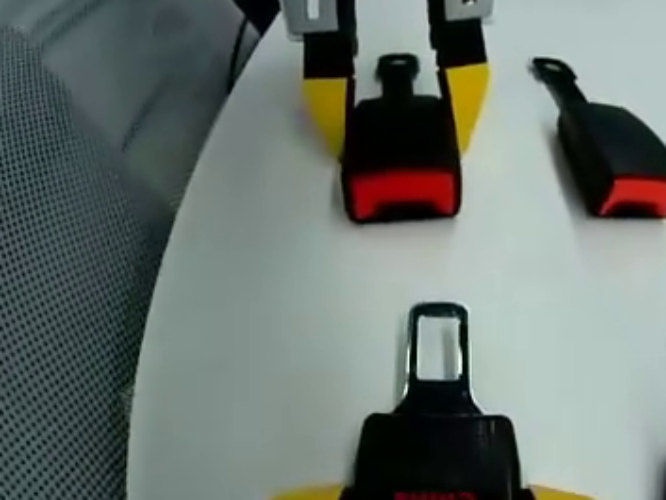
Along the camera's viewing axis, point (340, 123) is 0.193 m out.
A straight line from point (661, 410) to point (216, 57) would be 0.383 m long.
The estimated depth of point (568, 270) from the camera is 0.154 m.
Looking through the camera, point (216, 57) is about 0.308 m away.
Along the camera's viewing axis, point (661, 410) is 0.110 m out.
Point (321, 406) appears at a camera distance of 0.143 m.
